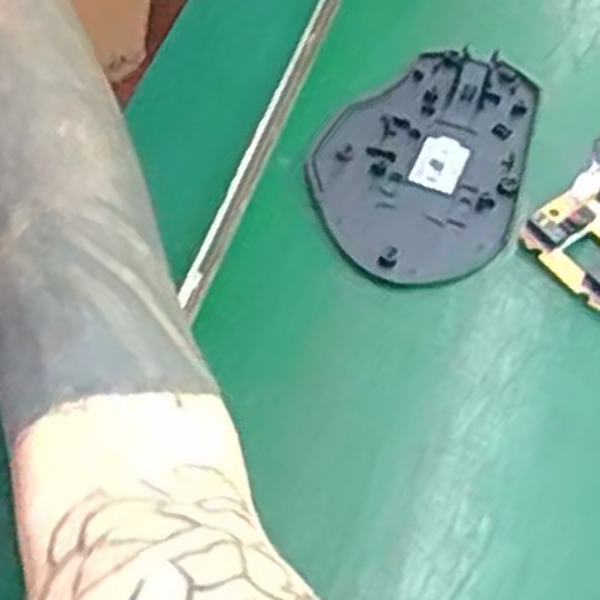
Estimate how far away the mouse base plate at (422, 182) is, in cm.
38.9
